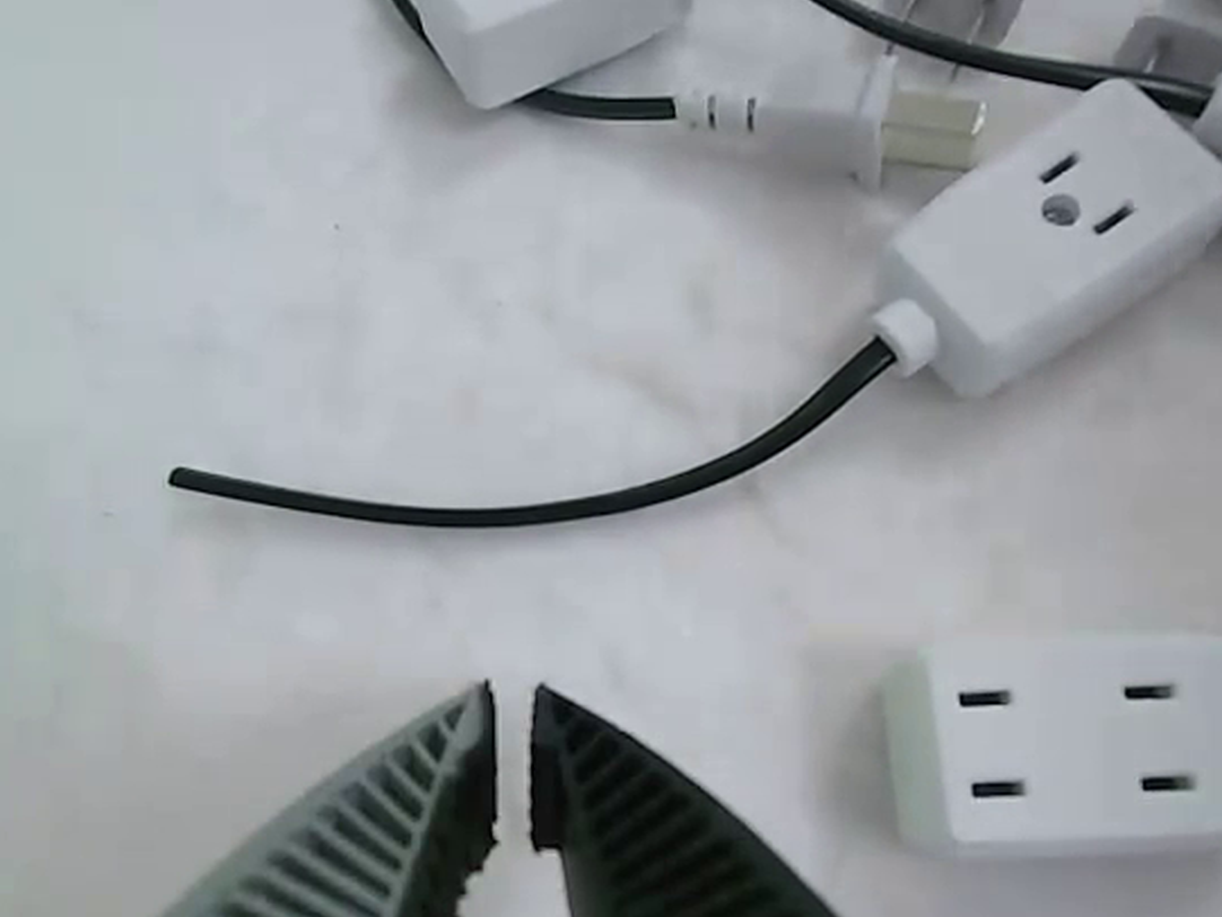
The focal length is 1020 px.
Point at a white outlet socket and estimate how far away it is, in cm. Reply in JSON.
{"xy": [1076, 744], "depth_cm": 13.7}
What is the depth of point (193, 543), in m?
0.184
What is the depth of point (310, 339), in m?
0.192
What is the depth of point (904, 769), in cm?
14.8
